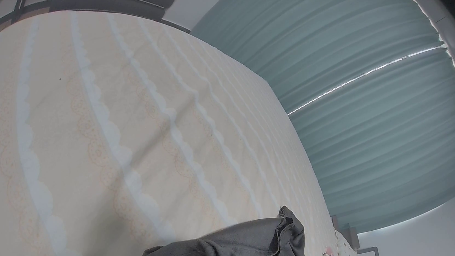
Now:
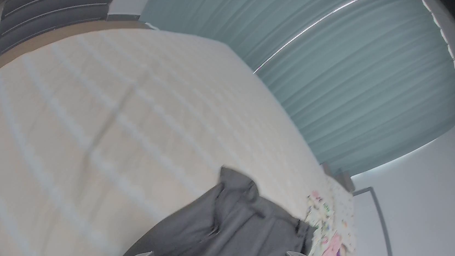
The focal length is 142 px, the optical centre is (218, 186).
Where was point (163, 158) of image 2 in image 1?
[218, 205]
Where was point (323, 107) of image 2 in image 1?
[344, 161]
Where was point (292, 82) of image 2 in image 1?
[319, 132]
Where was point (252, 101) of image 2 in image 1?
[289, 147]
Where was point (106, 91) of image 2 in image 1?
[161, 91]
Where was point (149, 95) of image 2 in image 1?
[208, 115]
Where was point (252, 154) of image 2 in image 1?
[291, 206]
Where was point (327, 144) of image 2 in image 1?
[341, 198]
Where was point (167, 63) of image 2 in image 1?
[225, 85]
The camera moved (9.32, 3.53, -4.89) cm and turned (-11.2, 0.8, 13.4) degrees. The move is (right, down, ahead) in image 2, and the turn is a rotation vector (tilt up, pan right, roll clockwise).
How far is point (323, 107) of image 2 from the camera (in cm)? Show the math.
Match in image 1: (344, 161)
Lens distortion: too large to triangulate
Depth ≈ 112.3 cm
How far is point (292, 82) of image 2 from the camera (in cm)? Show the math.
Match in image 1: (319, 132)
Lens distortion: too large to triangulate
Depth ≈ 109.8 cm
